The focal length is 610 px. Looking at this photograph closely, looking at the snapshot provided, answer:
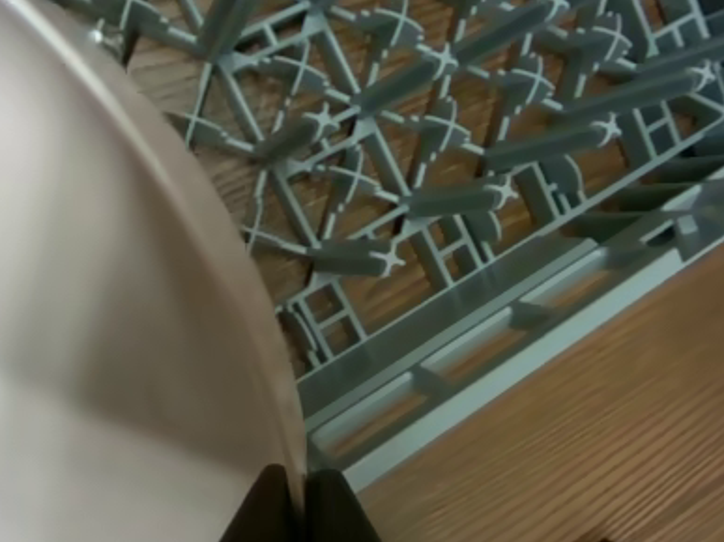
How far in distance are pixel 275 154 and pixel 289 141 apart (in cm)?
1.0

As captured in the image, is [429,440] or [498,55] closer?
[429,440]

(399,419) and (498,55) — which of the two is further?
(498,55)

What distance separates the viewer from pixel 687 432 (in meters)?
0.388

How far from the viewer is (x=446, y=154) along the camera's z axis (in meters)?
0.308

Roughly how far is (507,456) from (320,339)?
0.440 ft

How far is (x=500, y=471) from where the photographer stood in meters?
0.340

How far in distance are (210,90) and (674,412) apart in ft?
1.070

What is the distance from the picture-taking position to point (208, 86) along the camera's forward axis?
0.268 meters

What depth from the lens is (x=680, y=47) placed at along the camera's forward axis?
1.168ft

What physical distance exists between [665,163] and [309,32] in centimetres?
21.2

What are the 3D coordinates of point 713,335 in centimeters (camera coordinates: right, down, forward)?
(21.4, 4.0, 39.3)

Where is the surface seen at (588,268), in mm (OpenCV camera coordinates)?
(93, -1, 264)

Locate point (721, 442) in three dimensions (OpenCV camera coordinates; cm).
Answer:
(22.2, 10.7, 39.9)

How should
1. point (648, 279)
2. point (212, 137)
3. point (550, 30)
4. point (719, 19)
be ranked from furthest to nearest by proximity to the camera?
1. point (719, 19)
2. point (550, 30)
3. point (212, 137)
4. point (648, 279)

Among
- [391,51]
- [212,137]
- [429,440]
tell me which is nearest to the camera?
[429,440]

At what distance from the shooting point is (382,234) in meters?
0.296

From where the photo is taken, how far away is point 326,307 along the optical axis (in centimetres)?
28.7

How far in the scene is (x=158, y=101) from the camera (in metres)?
0.263

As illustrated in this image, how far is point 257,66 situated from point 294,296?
10.6cm

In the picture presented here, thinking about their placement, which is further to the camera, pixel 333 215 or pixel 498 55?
pixel 498 55

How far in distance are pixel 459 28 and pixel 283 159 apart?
0.377 feet

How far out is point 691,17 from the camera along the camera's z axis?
1.176ft
